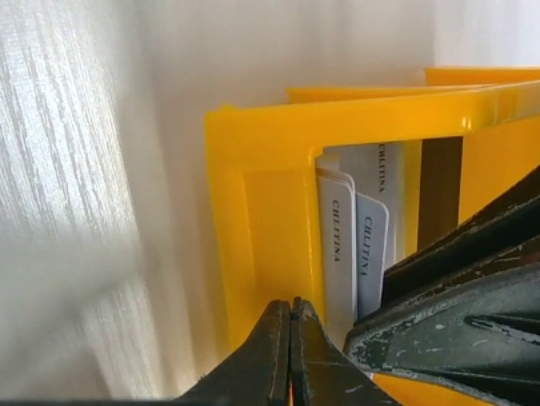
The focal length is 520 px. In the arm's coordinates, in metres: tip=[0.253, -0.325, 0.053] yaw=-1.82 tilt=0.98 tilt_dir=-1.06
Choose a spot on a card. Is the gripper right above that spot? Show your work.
Card: at (371, 213)
Spot straight below the gripper: (203, 282)
Error right in the image ≈ 0.013 m
Error up in the image ≈ 0.030 m
Image right, in the arm's axes = (cos(yaw), sin(yaw)) = (cos(-1.82), sin(-1.82)) = (-0.247, -0.969)
Image up, in the arm's axes = (-sin(yaw), cos(yaw)) = (0.969, -0.247)
Move = error right × image right + error up × image up = 0.013 × (-0.247, -0.969) + 0.030 × (0.969, -0.247) = (0.026, -0.020) m
New position = tip + move = (0.253, -0.325) + (0.026, -0.020) = (0.279, -0.345) m
Distance to move = √(0.026² + (-0.020)²) = 0.033 m
Lined up (within 0.02 m)? 0.033 ≥ 0.02, so no
